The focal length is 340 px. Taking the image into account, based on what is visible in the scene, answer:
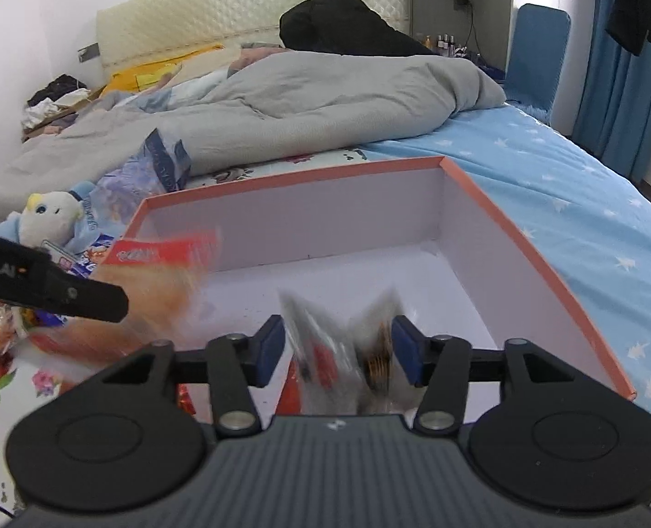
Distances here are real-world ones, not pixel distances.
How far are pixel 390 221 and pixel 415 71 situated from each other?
1.566 feet

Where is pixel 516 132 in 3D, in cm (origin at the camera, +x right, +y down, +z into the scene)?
(45.6, -30.8, 67.5)

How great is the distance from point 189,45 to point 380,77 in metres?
1.389

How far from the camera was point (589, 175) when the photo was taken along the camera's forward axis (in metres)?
0.527

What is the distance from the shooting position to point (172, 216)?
0.342 metres

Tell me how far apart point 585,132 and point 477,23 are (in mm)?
1049

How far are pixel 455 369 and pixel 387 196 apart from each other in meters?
0.308

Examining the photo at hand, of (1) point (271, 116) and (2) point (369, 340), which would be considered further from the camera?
(1) point (271, 116)

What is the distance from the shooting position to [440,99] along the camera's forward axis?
25.67 inches

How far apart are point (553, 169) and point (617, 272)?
301 millimetres

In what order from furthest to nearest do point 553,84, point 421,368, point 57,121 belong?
point 553,84 → point 57,121 → point 421,368

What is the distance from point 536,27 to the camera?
110.0cm

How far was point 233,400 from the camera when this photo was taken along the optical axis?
0.065 metres

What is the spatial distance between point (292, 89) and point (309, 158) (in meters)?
0.250

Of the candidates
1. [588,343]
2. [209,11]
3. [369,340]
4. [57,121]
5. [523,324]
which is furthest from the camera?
[209,11]

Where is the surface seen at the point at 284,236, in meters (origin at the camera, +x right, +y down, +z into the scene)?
(-0.046, -0.031, 0.381)

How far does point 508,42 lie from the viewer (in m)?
1.325

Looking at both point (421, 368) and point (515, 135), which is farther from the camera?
point (515, 135)

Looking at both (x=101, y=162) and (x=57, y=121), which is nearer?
(x=101, y=162)

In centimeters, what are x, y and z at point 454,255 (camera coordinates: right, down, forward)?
(14.4, -0.9, 36.2)

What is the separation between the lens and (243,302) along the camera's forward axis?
0.366m

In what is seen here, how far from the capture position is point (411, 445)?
0.166 ft

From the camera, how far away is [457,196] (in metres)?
0.324
